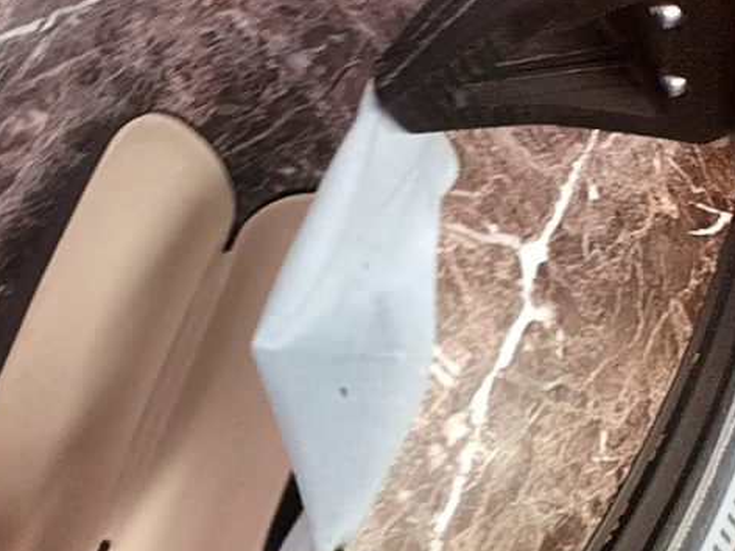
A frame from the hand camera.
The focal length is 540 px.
Looking at this photo, is the cloth at pixel <355, 340> farther from the camera than the open case at pixel <131, 433>? Return JSON.
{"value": false}
Could you tell me how far apart the cloth at pixel <355, 340> and the open case at pixel <131, 433> really are, in mm? Roughly is fine. Return JSON.
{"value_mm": 91}
Of the two, the point at <538, 335> and the point at <0, 405>, which one is farther back? Return JSON.
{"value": "point at <538, 335>"}
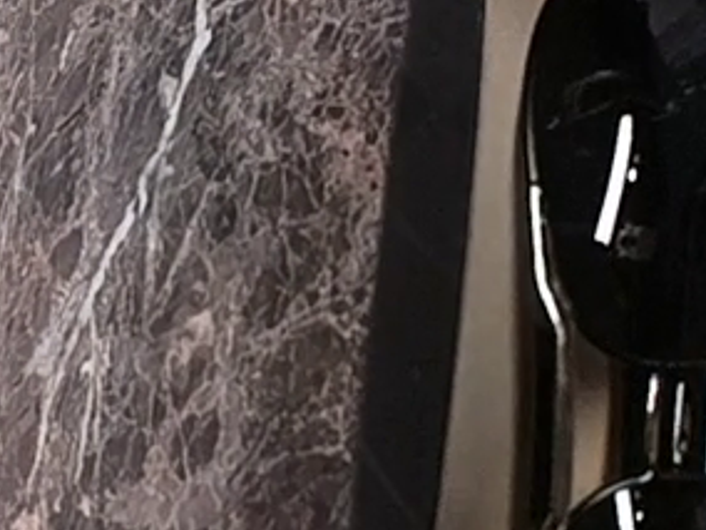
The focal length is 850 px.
Looking at this photo, is the point at <503, 1> farther from the camera than the point at <254, 334>? Return JSON.
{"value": false}
Could you tell me how far apart the point at <503, 1> and the point at <548, 155> really are, in mm? Roughly is fine. Return JSON.
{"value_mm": 22}
Of the two, the point at <548, 155> and the point at <192, 148>, which one is farther back? Return JSON.
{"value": "point at <192, 148>"}
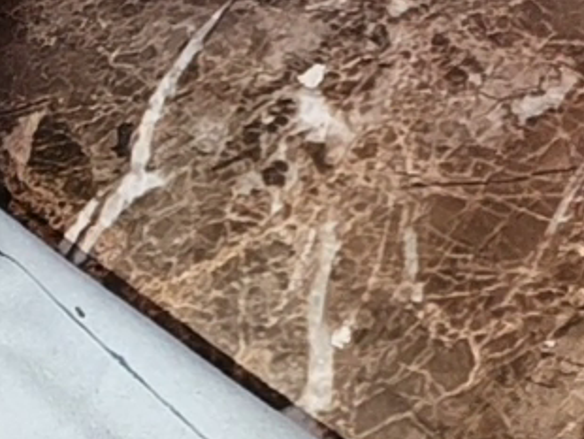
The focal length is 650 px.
Looking at this photo, is the cloth at pixel <72, 438> farther from the camera than the point at <517, 392>? Return JSON.
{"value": true}
Could you tell me how far apart the point at <181, 97> and the cloth at pixel <72, 438> really are, in mm? Roughly is fine. Return JSON.
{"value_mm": 81}
Of the two, the point at <181, 97> and the point at <547, 196>, which one is farther back? Return JSON.
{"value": "point at <181, 97>"}
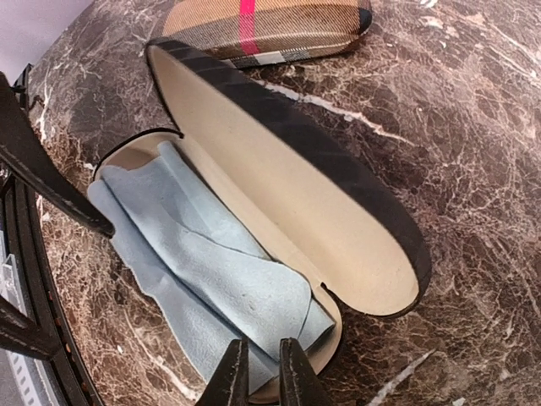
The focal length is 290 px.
Looking at this photo, is the light blue cloth at pixel <212, 271> farther from the camera than the point at <105, 324>? Return JSON.
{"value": false}
Could you tell me how far apart the light blue cloth at pixel <212, 271> and the point at <35, 134> really are, in mm? Roughly is fine. Return JSON.
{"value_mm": 92}
Of the two, the point at <60, 277> and the point at <17, 140>, which one is farther back? Return JSON.
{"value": "point at <60, 277>"}
